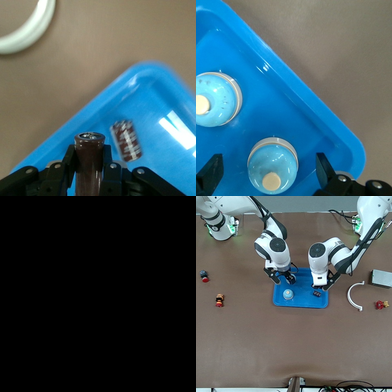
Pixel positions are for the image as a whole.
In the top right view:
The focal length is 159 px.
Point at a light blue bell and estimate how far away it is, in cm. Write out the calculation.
Location: (272, 164)
Edge pixels: (247, 165), (298, 165)
Span in the image = 298 − 247 = 51 px
True span ≈ 6.0 cm
Distance = focal length × true span / span in the image = 159 × 6.0 / 51 = 18.7 cm
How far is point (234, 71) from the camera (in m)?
0.191
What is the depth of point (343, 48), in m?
0.188
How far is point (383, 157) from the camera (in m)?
0.209
